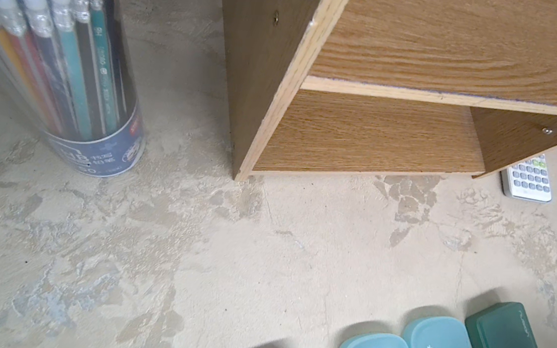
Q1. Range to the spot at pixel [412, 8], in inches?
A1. About 8.3 inches.

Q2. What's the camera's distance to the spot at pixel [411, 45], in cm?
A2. About 20.1 centimeters.

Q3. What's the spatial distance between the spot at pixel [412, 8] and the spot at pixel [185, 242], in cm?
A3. About 24.4 centimeters.

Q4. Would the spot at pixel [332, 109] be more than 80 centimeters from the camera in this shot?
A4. No.

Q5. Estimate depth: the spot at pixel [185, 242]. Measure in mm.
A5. About 300 millimeters.

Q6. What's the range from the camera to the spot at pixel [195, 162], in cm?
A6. About 32.5 centimeters.

